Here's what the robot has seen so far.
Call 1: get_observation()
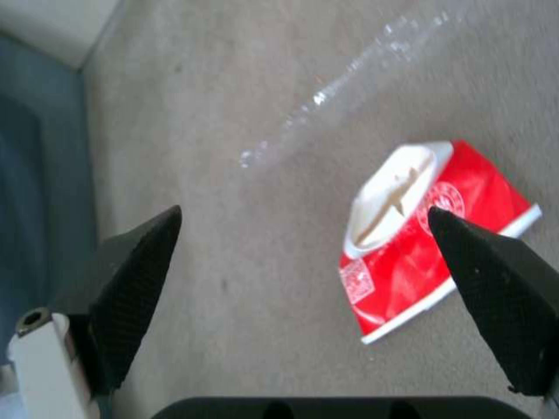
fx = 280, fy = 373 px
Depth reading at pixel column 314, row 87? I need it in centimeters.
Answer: 36.9cm
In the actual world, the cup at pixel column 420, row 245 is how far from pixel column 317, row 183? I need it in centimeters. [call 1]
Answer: 13.1cm
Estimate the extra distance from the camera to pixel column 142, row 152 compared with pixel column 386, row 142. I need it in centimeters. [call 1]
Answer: 26.2cm
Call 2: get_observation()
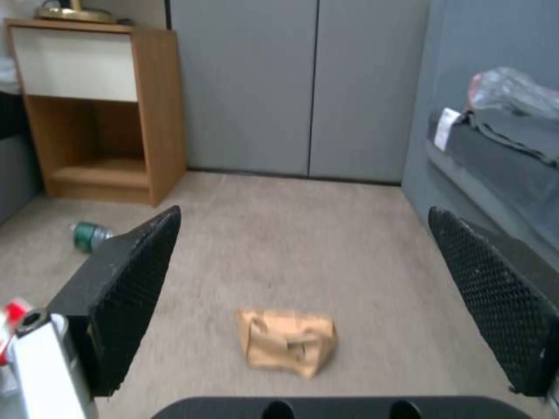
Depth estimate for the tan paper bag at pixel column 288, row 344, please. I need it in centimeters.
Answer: 51.3cm
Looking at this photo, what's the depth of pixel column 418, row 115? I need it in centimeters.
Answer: 107.1cm
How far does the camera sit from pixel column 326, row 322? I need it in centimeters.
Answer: 54.4cm
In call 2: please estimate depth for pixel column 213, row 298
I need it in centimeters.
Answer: 64.5cm
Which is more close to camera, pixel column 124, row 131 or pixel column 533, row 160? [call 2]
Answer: Pixel column 533, row 160
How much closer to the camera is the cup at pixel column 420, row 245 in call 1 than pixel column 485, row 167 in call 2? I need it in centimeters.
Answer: 36.6cm
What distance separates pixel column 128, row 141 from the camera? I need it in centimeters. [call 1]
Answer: 60.8cm
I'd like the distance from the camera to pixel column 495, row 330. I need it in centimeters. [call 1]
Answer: 8.6cm
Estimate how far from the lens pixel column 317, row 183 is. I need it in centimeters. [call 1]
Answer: 35.3cm
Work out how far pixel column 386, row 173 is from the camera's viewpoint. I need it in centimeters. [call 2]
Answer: 123.7cm
